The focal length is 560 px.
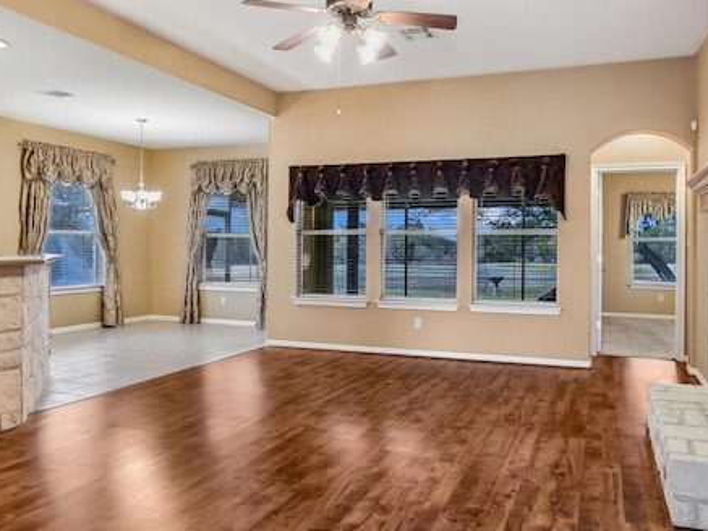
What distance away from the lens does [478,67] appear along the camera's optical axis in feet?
18.8

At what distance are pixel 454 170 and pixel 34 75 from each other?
167 inches

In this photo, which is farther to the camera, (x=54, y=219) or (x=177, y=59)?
(x=54, y=219)

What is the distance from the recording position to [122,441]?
3728mm

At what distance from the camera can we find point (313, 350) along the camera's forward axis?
683cm

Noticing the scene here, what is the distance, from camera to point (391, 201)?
660 cm

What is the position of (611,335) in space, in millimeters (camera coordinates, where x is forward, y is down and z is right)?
(7750, 1009, 3690)

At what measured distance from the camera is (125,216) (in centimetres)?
935

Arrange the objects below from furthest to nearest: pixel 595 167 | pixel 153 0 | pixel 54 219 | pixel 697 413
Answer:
pixel 54 219 > pixel 595 167 > pixel 153 0 > pixel 697 413

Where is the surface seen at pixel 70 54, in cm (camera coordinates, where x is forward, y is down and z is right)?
(495, -178, -236)

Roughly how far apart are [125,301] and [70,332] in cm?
106

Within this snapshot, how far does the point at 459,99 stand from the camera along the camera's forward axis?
20.1ft

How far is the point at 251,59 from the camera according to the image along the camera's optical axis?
18.9ft

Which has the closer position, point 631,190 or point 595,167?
point 595,167

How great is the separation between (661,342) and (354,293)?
13.6 feet

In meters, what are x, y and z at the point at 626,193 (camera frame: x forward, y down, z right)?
(9.46, -1.27, 4.78)

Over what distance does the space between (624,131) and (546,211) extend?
1.10 meters

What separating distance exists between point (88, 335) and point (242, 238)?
103 inches

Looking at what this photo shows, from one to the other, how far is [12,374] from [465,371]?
3747 millimetres

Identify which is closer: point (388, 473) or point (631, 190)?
point (388, 473)

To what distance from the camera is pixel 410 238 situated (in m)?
6.51

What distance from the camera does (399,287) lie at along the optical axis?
6571 mm

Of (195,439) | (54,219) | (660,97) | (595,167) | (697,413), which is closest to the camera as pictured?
(697,413)
